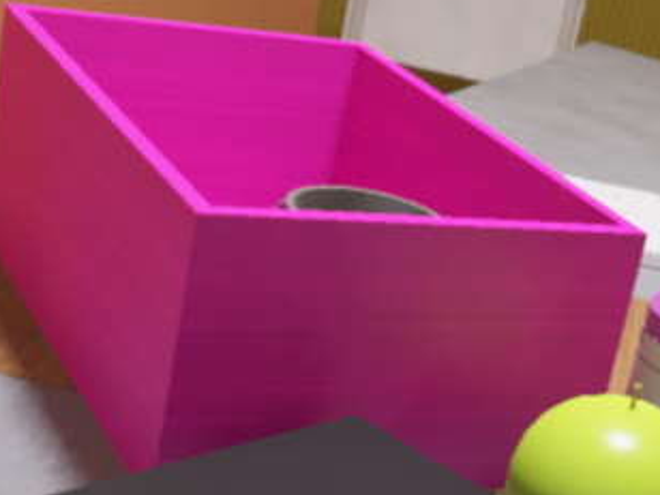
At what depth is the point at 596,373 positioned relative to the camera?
697 mm

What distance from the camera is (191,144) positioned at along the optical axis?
0.909 metres

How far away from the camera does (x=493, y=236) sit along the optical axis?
0.649 meters

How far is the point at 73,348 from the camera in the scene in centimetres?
72.8

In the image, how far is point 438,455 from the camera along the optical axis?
0.680 metres

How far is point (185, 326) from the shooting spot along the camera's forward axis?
611 millimetres

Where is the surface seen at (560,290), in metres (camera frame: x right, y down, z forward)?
(0.096, 0.018, 0.672)

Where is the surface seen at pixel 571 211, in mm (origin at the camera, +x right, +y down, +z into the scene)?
(107, -17, 721)

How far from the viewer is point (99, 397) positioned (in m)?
0.693

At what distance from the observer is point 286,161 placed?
3.066ft

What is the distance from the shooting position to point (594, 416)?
60.7cm
